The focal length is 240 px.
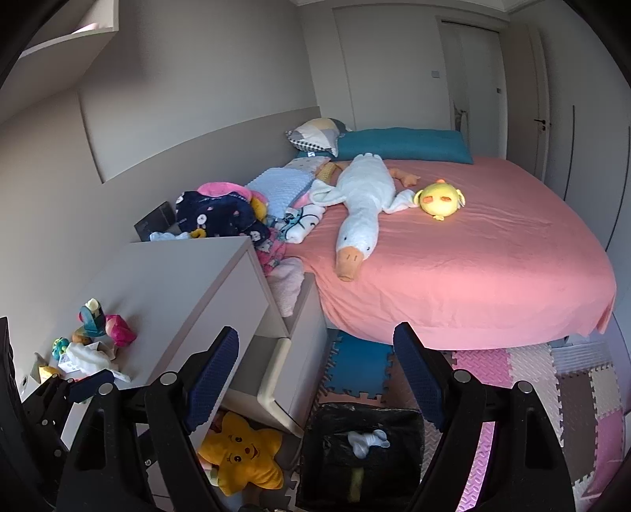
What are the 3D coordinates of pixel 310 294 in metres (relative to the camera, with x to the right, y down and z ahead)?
(-0.017, 0.095, 0.795)

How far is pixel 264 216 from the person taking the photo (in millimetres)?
804

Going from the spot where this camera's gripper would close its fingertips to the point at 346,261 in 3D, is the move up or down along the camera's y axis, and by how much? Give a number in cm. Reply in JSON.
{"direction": "up", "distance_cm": 4.9}

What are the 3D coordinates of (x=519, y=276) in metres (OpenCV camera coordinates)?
(0.691, 0.037, 0.603)

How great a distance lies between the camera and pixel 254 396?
1.671 feet

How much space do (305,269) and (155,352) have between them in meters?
0.61

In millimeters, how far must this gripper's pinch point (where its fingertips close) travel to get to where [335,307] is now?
766

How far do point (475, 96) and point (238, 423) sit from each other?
177.33 inches

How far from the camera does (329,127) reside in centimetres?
171.5

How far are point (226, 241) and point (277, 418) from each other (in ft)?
1.62

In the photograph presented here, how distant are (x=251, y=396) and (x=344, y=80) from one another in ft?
9.58

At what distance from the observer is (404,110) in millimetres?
2203

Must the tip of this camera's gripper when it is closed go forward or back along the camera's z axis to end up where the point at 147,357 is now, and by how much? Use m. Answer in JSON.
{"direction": "forward", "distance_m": 0.121}

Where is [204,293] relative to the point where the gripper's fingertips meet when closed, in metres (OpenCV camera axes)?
(-0.170, 0.005, 0.209)

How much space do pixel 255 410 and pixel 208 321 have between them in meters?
0.45

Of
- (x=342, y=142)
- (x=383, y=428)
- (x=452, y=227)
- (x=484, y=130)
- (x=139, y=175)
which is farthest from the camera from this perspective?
(x=484, y=130)

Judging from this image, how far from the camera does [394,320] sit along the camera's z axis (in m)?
0.84

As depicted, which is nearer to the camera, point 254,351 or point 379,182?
point 254,351

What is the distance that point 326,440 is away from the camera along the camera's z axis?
2.207ft

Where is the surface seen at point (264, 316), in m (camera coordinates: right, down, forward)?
(-0.125, 0.125, 0.575)

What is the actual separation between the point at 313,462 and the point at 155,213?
97.3 centimetres

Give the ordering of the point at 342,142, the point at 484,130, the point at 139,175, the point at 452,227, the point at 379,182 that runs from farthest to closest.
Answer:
the point at 484,130
the point at 342,142
the point at 379,182
the point at 452,227
the point at 139,175

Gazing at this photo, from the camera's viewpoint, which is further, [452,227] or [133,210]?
[452,227]

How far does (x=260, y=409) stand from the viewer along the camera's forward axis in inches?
22.76

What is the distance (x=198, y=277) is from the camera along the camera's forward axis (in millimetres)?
374

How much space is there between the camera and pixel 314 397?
0.88 meters

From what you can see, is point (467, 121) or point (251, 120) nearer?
point (251, 120)
